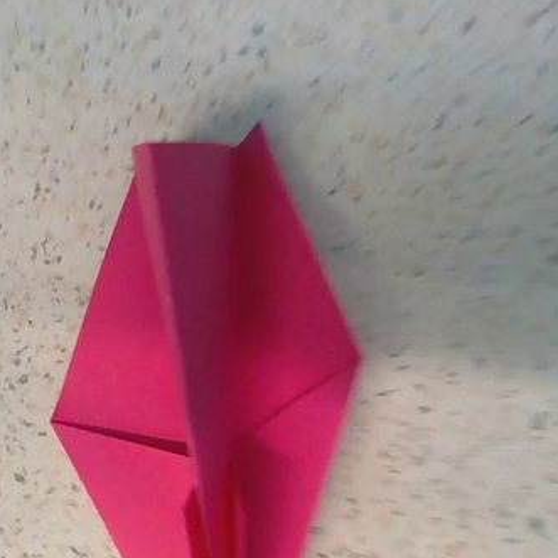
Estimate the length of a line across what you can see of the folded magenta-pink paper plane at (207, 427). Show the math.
True size: about 9.7 cm
Opposite edges: (63, 384), (329, 464)
Apparent size = sqrt((329 - 63)^2 + (464 - 384)^2) = 278 px
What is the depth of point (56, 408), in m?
0.23
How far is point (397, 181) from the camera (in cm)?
22.1
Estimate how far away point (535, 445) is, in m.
0.21
